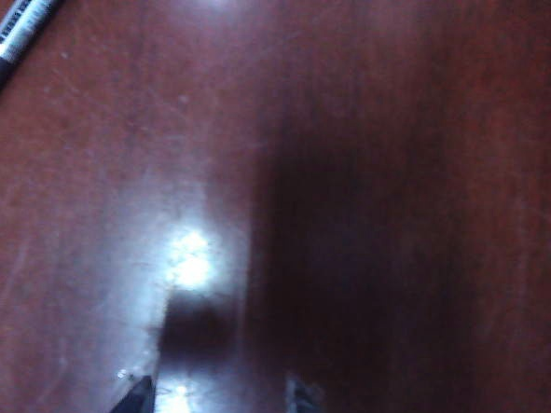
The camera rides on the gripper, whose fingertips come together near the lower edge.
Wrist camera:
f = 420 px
(1) What three-part shift, in the hand's frame, reaches the black marker near (27, 16) in mm?
Solution: left by 73, up by 71, forward by 100
